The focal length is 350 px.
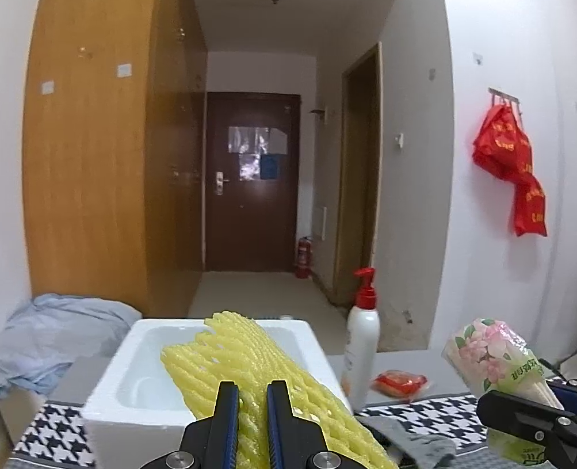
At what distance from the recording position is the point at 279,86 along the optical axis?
3806mm

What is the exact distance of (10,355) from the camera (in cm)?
88.5

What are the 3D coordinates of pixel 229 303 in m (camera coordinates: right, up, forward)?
(-0.505, -0.592, 2.985)

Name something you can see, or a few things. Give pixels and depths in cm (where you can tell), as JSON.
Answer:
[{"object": "yellow foam net sleeve", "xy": [237, 366]}, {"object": "white foam box", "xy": [117, 395], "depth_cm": 20.6}, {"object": "packet", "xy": [496, 360], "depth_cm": 14.7}]

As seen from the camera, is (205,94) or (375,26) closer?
(375,26)

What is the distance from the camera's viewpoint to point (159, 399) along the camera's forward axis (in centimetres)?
29.3

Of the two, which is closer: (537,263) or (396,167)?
(537,263)

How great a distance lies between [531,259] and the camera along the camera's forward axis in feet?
5.040

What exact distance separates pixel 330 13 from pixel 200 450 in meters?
3.263

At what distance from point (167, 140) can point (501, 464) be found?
1922 millimetres

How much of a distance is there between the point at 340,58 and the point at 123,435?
330.6 cm

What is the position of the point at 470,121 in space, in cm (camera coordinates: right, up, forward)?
(81.1, 53.4, 138.0)

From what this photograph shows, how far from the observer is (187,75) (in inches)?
93.63

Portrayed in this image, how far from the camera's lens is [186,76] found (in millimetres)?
2319

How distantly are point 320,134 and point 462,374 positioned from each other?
3696mm

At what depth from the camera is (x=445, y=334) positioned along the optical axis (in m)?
1.514

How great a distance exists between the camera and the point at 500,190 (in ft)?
4.745
